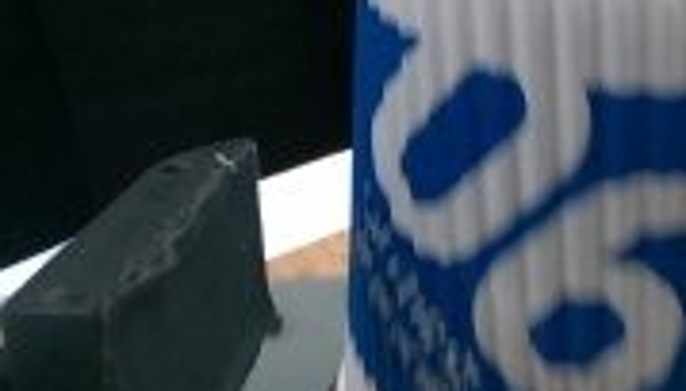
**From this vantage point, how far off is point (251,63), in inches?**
55.4 inches

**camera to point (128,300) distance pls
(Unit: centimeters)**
7.2 centimeters

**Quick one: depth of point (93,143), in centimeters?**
137.8 centimeters

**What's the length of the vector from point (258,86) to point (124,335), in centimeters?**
138.5 centimeters

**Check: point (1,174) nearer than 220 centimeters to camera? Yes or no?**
yes

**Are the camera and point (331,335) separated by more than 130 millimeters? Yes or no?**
yes

